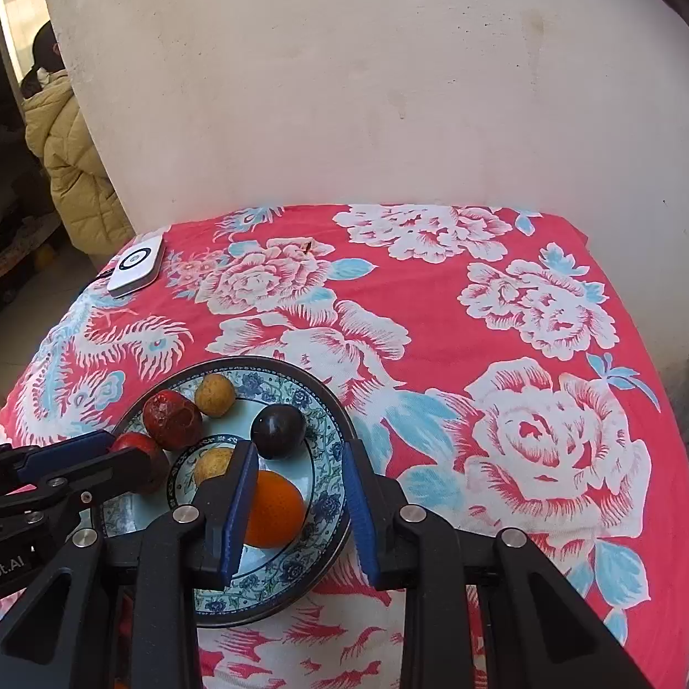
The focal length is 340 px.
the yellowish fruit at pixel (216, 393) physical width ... 2 cm
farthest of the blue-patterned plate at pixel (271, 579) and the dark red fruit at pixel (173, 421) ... the dark red fruit
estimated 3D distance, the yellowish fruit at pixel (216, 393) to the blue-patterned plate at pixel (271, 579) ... 10 cm
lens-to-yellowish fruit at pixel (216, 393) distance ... 18 cm
